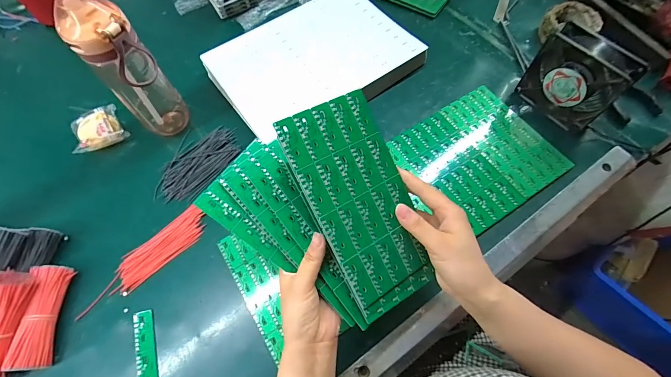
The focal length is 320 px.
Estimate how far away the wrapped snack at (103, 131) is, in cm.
52.3
